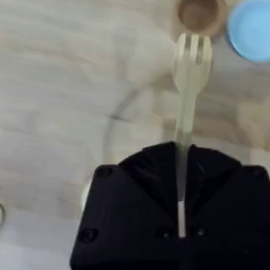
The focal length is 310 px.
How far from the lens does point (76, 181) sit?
38.7cm

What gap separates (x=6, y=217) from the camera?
0.40m

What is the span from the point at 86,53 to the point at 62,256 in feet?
0.81

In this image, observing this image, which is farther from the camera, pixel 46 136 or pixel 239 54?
pixel 46 136

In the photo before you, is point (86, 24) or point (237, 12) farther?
point (86, 24)

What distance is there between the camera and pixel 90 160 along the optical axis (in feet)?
1.26

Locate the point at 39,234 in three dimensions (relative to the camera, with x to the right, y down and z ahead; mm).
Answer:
(-113, 120, 395)

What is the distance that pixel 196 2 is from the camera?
0.34 meters

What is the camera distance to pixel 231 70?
1.190 feet

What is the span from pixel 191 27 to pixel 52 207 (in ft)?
0.89

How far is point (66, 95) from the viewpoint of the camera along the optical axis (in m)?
0.38

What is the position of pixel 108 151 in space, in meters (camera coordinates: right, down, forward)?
(-0.030, 0.020, 0.381)

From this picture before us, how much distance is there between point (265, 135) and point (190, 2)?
0.18m

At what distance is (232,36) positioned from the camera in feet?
1.15

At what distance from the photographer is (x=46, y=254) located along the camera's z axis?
397mm

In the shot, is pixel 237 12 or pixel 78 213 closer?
pixel 237 12

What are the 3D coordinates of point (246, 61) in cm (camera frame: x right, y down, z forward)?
(13.7, -9.0, 36.0)

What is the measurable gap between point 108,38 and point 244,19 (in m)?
0.16

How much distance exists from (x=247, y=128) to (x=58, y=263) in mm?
284

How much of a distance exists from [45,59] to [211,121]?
0.21 metres

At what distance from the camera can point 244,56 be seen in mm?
350
